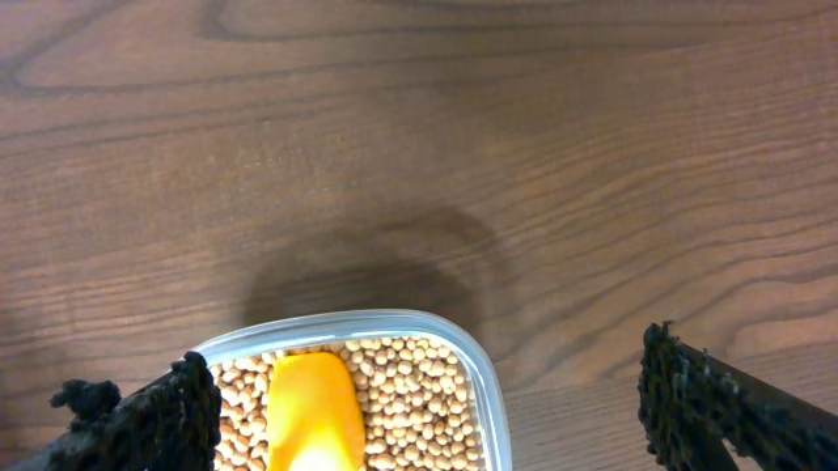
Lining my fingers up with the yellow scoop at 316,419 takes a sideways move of 0.042 metres to the left.
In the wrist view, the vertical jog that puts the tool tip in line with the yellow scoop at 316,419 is 0.075 metres down.
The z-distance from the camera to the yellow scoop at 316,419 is 0.179 metres.
